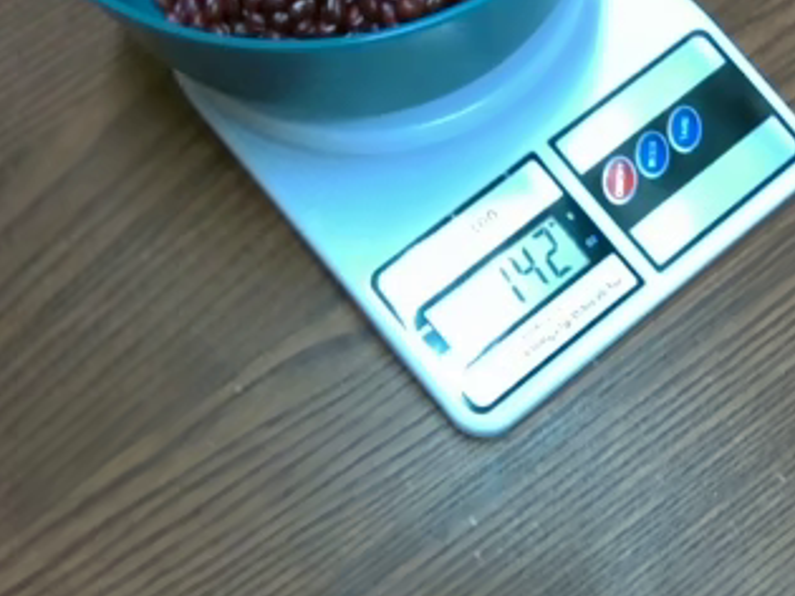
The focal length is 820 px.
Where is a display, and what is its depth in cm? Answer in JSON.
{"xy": [538, 263], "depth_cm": 25.8}
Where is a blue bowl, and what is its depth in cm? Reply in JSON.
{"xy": [359, 74], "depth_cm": 19.8}
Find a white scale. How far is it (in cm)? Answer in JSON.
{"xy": [511, 210], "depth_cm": 26.0}
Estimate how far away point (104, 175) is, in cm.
28.6
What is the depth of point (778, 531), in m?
0.26
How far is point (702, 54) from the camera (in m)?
0.27
